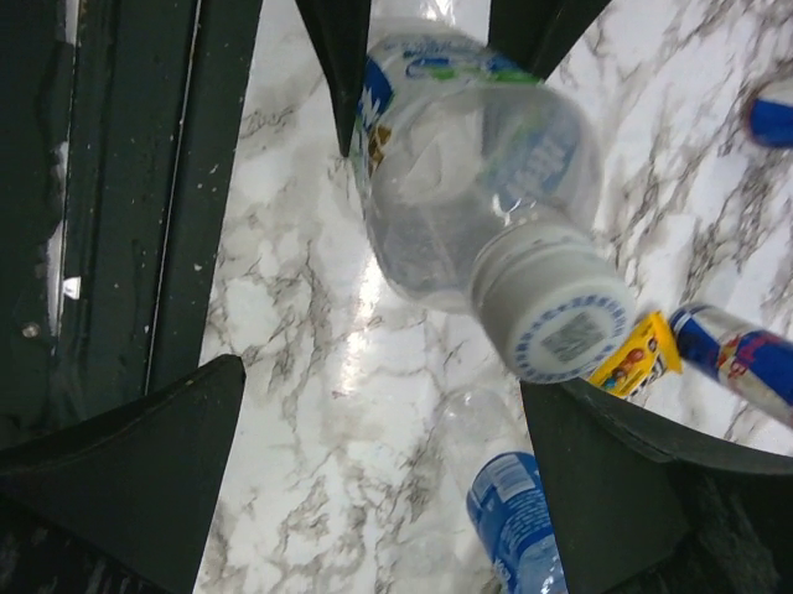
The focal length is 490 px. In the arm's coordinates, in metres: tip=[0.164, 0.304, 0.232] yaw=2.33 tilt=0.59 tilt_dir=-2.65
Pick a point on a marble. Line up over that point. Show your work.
Marble: at (337, 485)
Spot straight below the gripper: (338, 238)
Offset right in the picture ≈ -0.011 m
Offset up in the picture ≈ -0.217 m
Picture right, in the arm's axes = (cos(yaw), sin(yaw)) = (cos(2.33), sin(2.33)) = (-0.688, 0.725)
Picture up, in the arm's axes = (-sin(yaw), cos(yaw)) = (-0.725, -0.688)
Move = offset right × picture right + offset up × picture up = -0.011 × (-0.688, 0.725) + (-0.217) × (-0.725, -0.688) = (0.165, 0.141) m
New position = tip + move = (0.164, 0.304) + (0.165, 0.141) = (0.329, 0.445) m
Distance to move = √(0.165² + 0.141²) = 0.217 m
Lined up before moving (within 0.02 m)? 0.217 ≥ 0.02, so no
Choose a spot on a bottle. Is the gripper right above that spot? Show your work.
Bottle: at (477, 161)
Spot straight below the gripper: (338, 238)
Offset right in the picture ≈ 0.023 m
Offset up in the picture ≈ 0.059 m
Picture right, in the arm's axes = (cos(yaw), sin(yaw)) = (cos(2.33), sin(2.33)) = (-0.688, 0.725)
Picture up, in the arm's axes = (-sin(yaw), cos(yaw)) = (-0.725, -0.688)
Move = offset right × picture right + offset up × picture up = 0.023 × (-0.688, 0.725) + 0.059 × (-0.725, -0.688) = (-0.059, -0.024) m
New position = tip + move = (0.164, 0.304) + (-0.059, -0.024) = (0.105, 0.280) m
Distance to move = √((-0.059)² + (-0.024)²) = 0.064 m
Lined up (within 0.02 m)? 0.064 ≥ 0.02, so no
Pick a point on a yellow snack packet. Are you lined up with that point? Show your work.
Yellow snack packet: at (648, 353)
Spot straight below the gripper: (338, 238)
Offset right in the picture ≈ 0.245 m
Offset up in the picture ≈ -0.099 m
Picture right, in the arm's axes = (cos(yaw), sin(yaw)) = (cos(2.33), sin(2.33)) = (-0.688, 0.725)
Picture up, in the arm's axes = (-sin(yaw), cos(yaw)) = (-0.725, -0.688)
Move = offset right × picture right + offset up × picture up = 0.245 × (-0.688, 0.725) + (-0.099) × (-0.725, -0.688) = (-0.097, 0.246) m
New position = tip + move = (0.164, 0.304) + (-0.097, 0.246) = (0.067, 0.550) m
Distance to move = √((-0.097)² + 0.246²) = 0.264 m
Lined up (within 0.02 m)? 0.264 ≥ 0.02, so no
